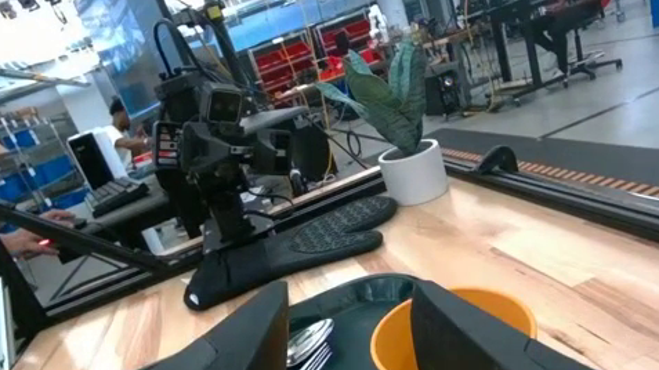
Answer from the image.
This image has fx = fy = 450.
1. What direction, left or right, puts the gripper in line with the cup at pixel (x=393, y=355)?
right
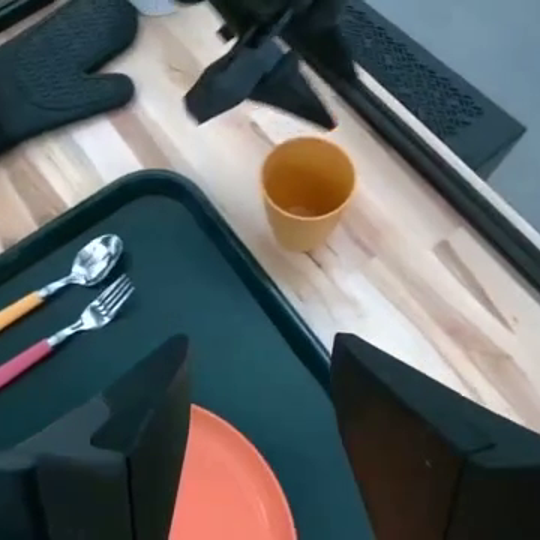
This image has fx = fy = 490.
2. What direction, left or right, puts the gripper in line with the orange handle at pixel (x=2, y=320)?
left
